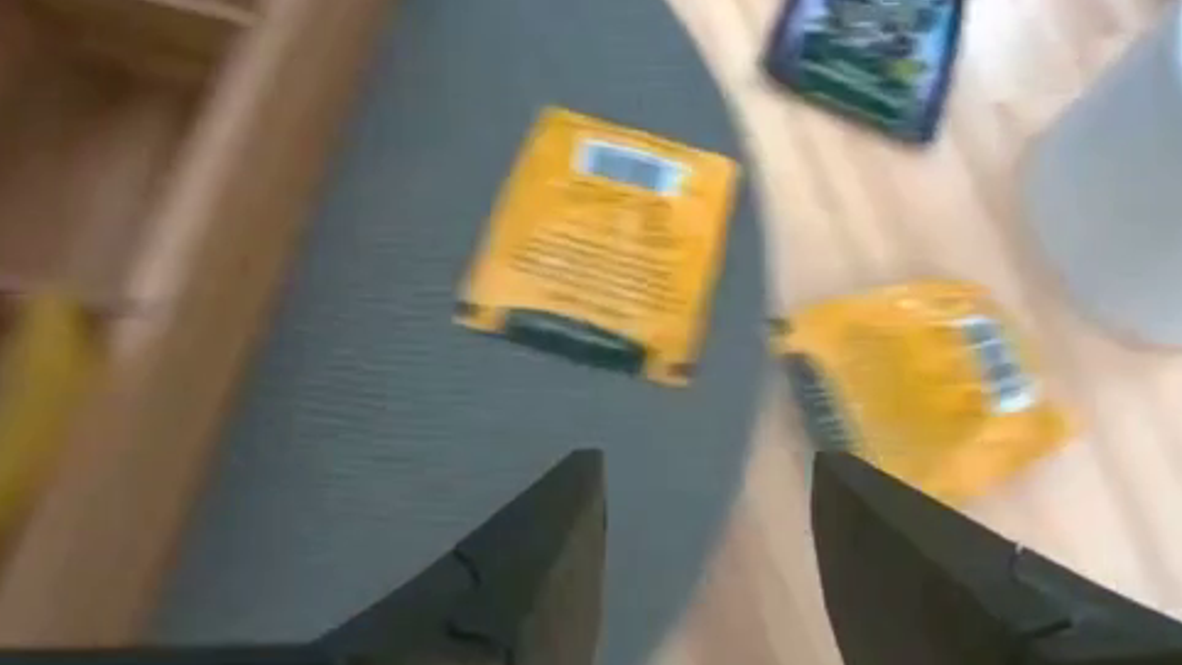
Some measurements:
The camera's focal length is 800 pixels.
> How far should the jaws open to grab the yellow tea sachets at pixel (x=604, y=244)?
2.7 inches
